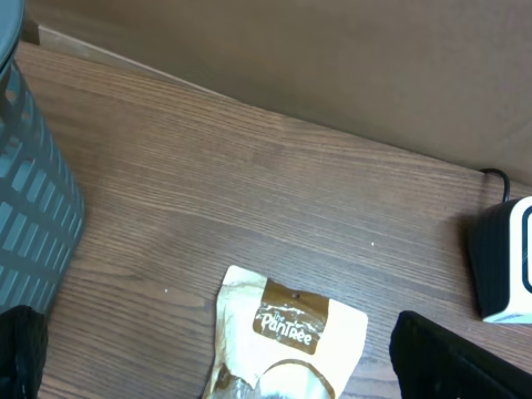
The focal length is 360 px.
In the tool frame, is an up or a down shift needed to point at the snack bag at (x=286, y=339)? For pointing at the snack bag at (x=286, y=339), the required vertical shift in the gripper frame is down.
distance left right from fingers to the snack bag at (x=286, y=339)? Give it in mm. Compared with the fingertips, the snack bag at (x=286, y=339) sits off to the side by 71 mm right.
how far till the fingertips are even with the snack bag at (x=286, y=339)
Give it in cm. The gripper's remaining advance to be level with the snack bag at (x=286, y=339) is 19 cm.
